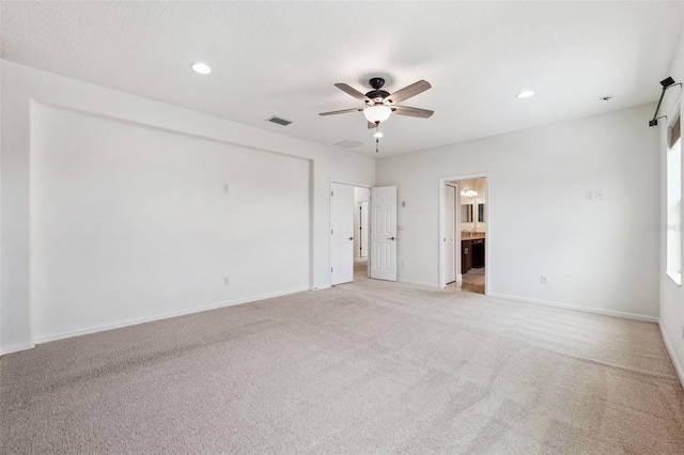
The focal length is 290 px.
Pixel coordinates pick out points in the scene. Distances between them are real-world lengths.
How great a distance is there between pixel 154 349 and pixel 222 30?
2.96 meters

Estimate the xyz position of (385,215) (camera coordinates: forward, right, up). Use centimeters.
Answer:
(639, 95, 27)

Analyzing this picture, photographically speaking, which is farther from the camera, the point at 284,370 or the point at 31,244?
the point at 31,244

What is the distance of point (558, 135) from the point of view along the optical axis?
4246 millimetres

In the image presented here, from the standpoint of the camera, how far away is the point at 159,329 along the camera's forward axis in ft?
11.2

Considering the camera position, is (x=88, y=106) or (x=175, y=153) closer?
(x=88, y=106)

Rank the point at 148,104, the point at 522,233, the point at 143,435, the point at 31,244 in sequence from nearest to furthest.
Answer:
the point at 143,435 < the point at 31,244 < the point at 148,104 < the point at 522,233

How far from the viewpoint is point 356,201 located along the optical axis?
32.2 ft

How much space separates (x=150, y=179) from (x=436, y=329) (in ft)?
13.1

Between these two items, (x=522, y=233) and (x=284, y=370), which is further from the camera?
(x=522, y=233)

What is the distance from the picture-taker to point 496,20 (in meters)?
2.14

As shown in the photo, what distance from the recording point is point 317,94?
3.39m

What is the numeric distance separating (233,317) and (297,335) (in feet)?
3.73

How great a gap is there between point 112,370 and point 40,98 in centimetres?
278

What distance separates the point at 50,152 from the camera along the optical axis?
10.1 feet

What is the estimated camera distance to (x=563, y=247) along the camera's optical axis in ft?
13.8

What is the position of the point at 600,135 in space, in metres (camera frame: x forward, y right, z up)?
(3.93, 3.49, 1.25)

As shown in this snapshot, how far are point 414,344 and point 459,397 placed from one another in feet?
3.03

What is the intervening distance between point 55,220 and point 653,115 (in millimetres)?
7028

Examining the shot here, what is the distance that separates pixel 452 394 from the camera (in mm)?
2104

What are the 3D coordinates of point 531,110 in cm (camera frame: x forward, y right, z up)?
(382, 249, 154)

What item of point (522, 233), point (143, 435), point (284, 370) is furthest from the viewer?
point (522, 233)

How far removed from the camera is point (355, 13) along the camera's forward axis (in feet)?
6.83
